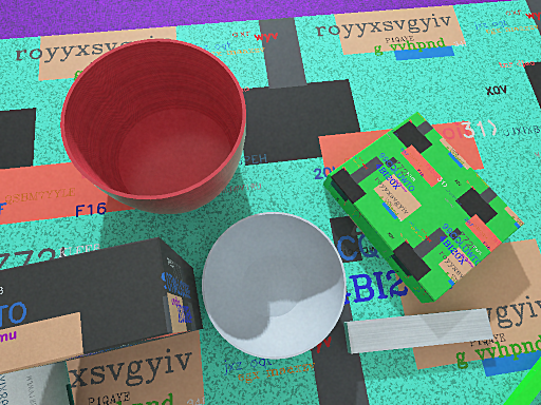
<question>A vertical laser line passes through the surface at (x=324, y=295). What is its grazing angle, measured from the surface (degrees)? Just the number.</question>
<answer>47</answer>
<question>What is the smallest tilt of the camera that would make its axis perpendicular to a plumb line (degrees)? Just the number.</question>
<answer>72</answer>
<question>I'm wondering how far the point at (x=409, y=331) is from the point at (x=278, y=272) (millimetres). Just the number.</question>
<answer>96</answer>
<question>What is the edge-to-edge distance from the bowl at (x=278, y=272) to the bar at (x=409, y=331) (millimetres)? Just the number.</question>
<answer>15</answer>
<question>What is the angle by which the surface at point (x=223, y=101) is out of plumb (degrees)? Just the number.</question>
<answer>10</answer>
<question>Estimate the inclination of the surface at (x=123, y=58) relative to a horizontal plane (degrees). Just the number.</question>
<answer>88</answer>
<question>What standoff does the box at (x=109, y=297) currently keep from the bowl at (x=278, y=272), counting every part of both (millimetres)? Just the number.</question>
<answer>7</answer>
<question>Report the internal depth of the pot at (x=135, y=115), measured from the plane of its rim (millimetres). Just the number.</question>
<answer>64</answer>
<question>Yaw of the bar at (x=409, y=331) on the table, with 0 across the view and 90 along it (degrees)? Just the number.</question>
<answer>5</answer>
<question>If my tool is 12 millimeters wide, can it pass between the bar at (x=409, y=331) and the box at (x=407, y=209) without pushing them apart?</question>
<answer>no</answer>
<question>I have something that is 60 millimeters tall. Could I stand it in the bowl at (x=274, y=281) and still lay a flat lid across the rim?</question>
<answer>no</answer>
